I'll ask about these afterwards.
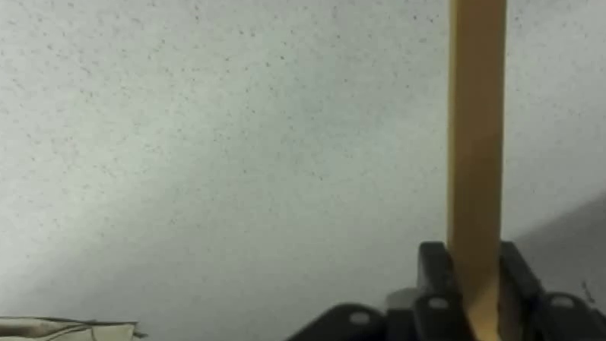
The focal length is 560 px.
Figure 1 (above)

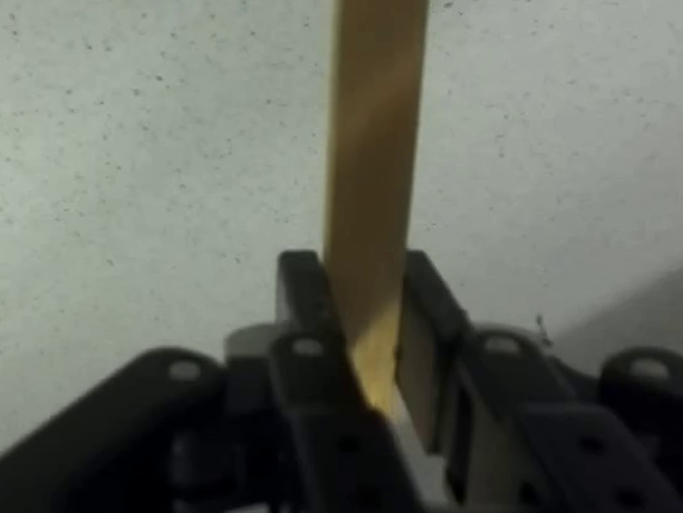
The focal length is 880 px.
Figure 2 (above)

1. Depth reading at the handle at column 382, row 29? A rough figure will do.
14 cm
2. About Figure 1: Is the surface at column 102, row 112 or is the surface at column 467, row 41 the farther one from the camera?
The surface at column 102, row 112
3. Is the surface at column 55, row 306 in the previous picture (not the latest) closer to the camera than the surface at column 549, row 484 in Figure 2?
No
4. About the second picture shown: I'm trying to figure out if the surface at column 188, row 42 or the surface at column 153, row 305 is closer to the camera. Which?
The surface at column 188, row 42
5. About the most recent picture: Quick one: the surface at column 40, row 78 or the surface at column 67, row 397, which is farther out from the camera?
The surface at column 67, row 397
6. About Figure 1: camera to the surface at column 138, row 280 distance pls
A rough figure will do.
53 cm
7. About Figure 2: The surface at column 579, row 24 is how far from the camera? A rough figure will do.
35 cm
